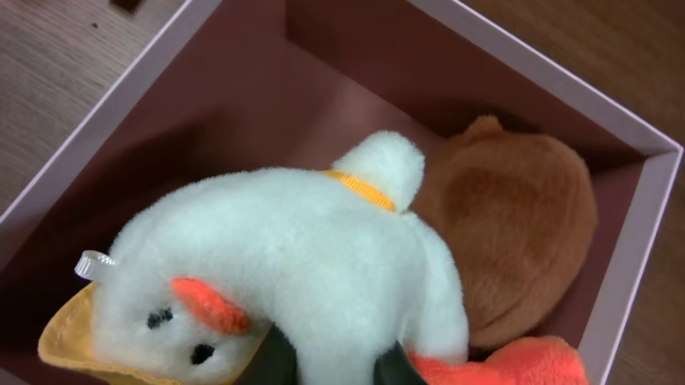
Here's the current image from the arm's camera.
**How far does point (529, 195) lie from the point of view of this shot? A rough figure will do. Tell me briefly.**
That's 13 centimetres.

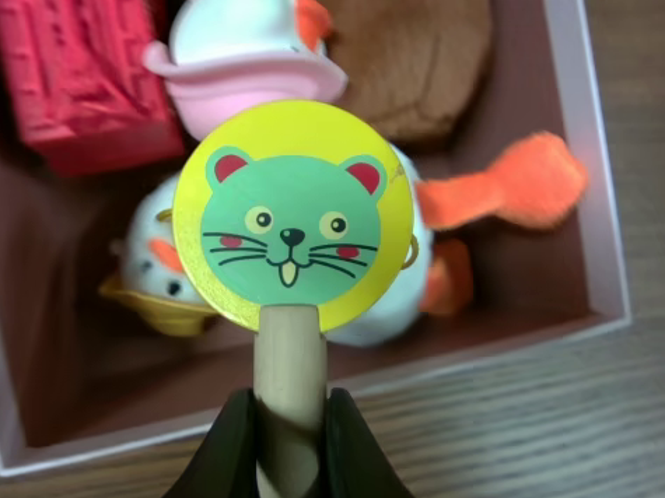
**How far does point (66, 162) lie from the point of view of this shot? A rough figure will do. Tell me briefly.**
That's 15 centimetres.

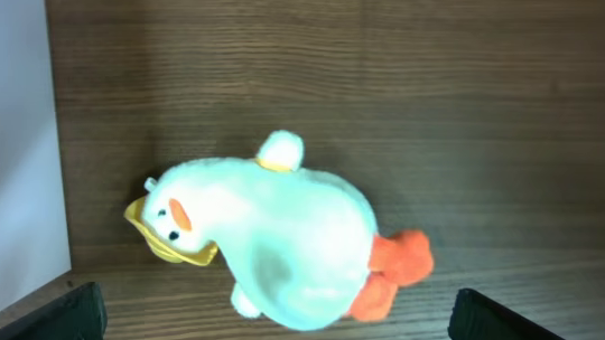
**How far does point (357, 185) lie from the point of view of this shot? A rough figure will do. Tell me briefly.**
That's 24 centimetres.

